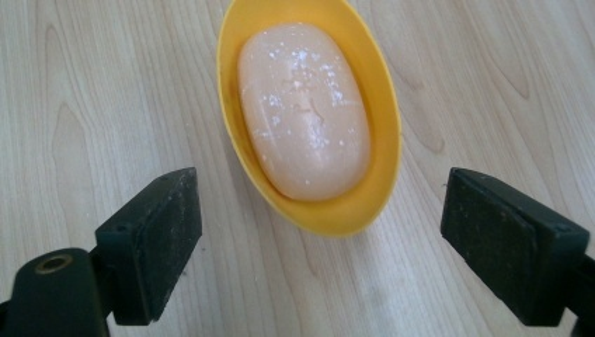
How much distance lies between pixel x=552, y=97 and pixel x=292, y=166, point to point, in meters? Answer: Straight line: 0.175 meters.
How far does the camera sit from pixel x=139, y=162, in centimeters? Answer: It's about 19.1 centimeters away.
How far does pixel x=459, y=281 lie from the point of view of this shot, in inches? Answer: The camera is 6.8 inches from pixel x=459, y=281.
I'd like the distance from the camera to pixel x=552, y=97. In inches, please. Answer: 7.4 inches from the camera.
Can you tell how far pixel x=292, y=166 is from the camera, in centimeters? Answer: It's 13.4 centimeters away.
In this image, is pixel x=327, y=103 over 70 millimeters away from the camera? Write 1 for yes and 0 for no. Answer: 1
